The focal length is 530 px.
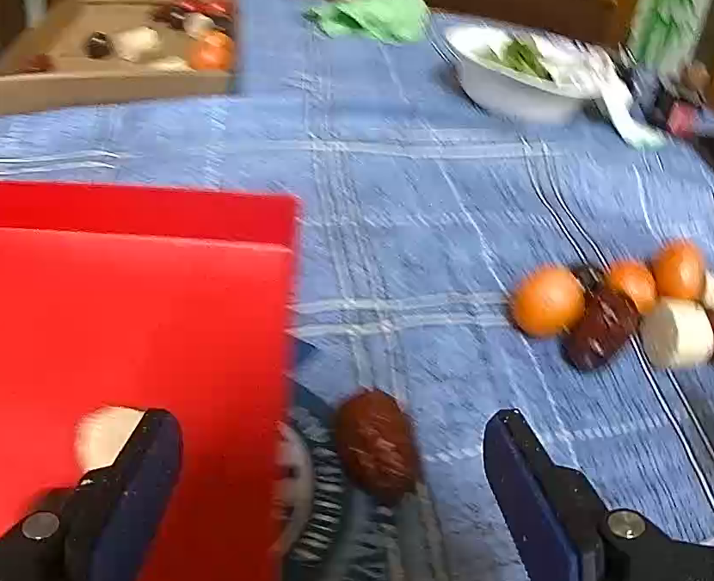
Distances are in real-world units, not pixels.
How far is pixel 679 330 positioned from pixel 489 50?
1.144 ft

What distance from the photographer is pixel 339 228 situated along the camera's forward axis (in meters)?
0.300

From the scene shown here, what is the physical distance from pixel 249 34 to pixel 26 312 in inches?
16.81

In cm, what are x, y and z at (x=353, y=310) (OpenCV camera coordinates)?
(-0.2, 1.0, 25.5)

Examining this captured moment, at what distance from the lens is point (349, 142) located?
0.365 metres

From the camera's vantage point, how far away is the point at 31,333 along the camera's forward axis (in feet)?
0.696

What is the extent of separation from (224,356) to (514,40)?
0.415 meters

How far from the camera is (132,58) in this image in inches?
16.88

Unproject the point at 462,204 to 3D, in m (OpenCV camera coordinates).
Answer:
(0.068, -0.055, 0.335)

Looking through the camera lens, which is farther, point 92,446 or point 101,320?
point 101,320

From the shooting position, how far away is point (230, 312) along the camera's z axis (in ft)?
0.794

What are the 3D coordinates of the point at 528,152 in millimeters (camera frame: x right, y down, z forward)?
(130, -103, 375)

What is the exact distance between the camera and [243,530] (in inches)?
6.68

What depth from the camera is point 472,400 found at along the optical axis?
226 mm

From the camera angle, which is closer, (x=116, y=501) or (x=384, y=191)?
(x=116, y=501)

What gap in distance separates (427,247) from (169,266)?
141 mm

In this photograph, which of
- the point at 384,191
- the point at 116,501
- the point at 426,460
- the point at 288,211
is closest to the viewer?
the point at 116,501

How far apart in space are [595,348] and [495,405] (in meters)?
0.059

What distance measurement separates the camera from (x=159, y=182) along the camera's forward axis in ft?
1.005

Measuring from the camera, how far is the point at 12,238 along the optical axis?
0.252m

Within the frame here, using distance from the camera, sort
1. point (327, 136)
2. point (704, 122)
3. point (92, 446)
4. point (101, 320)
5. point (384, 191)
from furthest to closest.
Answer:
point (704, 122) → point (327, 136) → point (384, 191) → point (101, 320) → point (92, 446)

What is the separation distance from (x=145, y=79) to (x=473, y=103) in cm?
29.2

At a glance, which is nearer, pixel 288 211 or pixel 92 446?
pixel 92 446
